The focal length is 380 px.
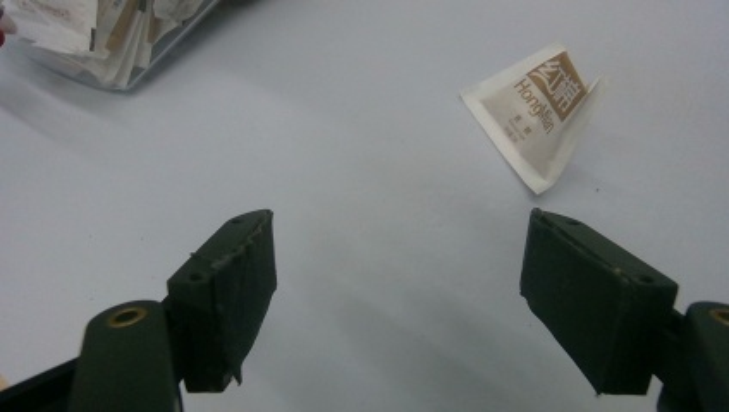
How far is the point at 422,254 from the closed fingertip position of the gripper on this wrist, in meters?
0.032

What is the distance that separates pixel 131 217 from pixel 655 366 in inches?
6.78

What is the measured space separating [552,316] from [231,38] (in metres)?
0.219

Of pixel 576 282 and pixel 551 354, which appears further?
pixel 551 354

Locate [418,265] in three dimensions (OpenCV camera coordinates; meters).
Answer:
(0.020, 0.022, 0.137)

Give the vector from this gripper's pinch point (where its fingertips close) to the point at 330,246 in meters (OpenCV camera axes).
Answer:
(-0.021, 0.009, 0.030)

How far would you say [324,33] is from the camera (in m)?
0.219

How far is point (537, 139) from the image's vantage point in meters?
0.156

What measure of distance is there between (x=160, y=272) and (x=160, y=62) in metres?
0.132

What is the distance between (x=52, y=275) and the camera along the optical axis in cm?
13.9

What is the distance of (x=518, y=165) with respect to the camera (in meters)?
0.160

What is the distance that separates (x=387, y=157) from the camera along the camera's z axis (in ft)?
0.543

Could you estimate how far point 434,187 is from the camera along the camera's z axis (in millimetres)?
156

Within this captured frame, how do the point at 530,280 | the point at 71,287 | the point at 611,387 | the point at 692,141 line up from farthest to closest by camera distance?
1. the point at 692,141
2. the point at 71,287
3. the point at 530,280
4. the point at 611,387

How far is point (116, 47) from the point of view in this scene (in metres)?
0.178

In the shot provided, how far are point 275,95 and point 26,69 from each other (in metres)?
0.145

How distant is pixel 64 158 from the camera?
171 mm

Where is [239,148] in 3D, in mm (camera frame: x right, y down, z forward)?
(-57, -26, 171)

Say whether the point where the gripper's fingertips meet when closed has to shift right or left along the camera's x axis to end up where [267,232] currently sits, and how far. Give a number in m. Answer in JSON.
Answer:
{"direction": "left", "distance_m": 0.032}

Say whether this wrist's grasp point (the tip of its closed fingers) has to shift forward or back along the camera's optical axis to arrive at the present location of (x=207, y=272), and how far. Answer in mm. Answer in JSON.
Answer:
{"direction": "back", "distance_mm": 46}

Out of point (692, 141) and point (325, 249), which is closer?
point (325, 249)

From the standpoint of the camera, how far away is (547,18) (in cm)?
22.2

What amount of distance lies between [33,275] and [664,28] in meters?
0.332

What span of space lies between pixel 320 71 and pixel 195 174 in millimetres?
85

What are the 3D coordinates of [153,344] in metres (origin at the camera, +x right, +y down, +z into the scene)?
(-0.032, 0.021, 0.056)

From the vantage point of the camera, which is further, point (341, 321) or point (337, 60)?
point (337, 60)

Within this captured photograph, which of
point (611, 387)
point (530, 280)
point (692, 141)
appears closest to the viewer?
point (611, 387)
